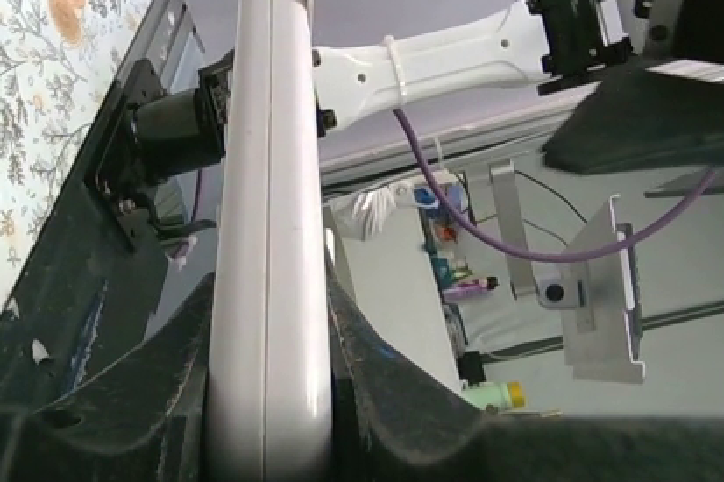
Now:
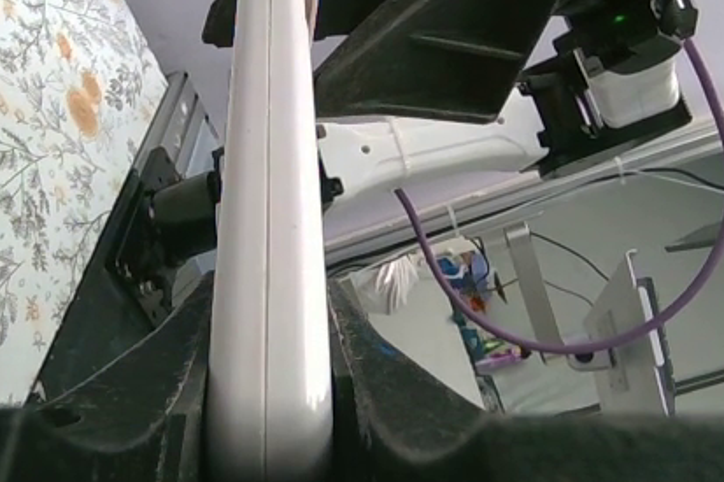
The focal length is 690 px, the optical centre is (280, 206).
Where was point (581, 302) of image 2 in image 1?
[556, 241]
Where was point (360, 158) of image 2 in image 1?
[355, 87]
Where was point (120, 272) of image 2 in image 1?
[99, 188]
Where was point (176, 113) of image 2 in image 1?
[163, 23]
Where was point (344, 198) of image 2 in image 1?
[336, 131]
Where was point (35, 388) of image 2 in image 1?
[9, 305]
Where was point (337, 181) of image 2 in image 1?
[330, 113]
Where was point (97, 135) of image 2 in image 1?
[79, 42]
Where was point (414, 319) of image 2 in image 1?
[388, 248]
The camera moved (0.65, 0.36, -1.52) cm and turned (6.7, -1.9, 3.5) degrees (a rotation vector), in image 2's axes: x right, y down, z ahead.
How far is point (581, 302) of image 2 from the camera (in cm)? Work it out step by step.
Same point in image 1: (556, 241)
Lens distortion: small
Corrected for the turn = (556, 241) rotated by (-6.7, 1.9, -3.5) degrees = (590, 306)
Parallax in x = 590 - 581 = 9 px, too small to triangulate
Depth by eye ≈ 95.6 cm
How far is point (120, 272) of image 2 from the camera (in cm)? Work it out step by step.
Same point in image 1: (99, 188)
Lens distortion: small
Corrected for the turn = (99, 188) rotated by (-6.7, 1.9, -3.5) degrees = (124, 279)
Parallax in y = 279 - 272 = 7 px, too small to triangulate
Depth by eye ≈ 47.8 cm
